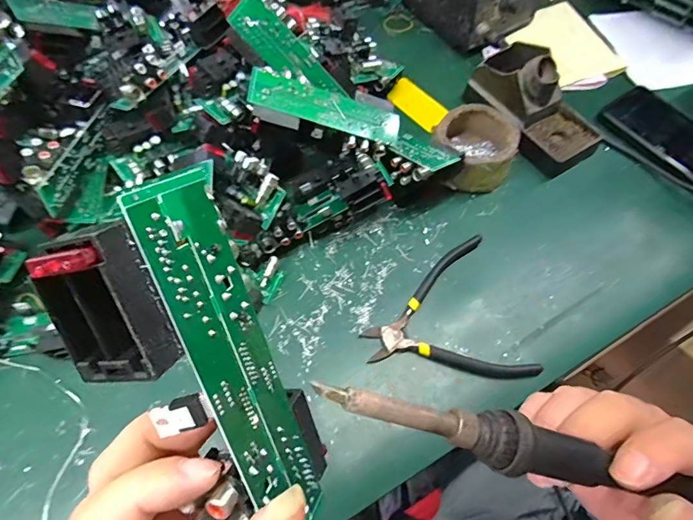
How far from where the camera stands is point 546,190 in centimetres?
45.4

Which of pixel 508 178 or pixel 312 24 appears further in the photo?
pixel 312 24

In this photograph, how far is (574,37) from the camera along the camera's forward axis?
566 mm

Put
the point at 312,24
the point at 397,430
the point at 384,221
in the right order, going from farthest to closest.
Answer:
the point at 312,24 > the point at 384,221 > the point at 397,430

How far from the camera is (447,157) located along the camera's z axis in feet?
1.31

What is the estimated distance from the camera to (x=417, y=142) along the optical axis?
0.42 metres

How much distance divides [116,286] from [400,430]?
0.950 ft

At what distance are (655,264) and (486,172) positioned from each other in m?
0.19

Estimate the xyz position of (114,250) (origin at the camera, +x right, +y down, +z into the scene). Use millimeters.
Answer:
(-59, -3, 107)

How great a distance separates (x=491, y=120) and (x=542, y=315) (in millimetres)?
210

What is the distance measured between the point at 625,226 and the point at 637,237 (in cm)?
1.6

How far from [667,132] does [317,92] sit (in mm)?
435

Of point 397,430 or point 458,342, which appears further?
point 458,342

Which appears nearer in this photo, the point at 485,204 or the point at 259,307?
the point at 259,307

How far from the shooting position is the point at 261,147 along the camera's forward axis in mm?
424

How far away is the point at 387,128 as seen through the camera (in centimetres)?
41.7

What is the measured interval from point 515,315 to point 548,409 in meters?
0.19

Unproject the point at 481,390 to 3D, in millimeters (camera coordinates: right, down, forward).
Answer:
(116, 111, 362)

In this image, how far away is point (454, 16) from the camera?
0.54 metres

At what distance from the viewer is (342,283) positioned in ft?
1.34

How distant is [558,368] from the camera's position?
36.5cm

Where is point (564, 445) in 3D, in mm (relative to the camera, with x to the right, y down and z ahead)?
(84, 71, 163)

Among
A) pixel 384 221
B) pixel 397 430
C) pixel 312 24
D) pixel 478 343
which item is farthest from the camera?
pixel 312 24
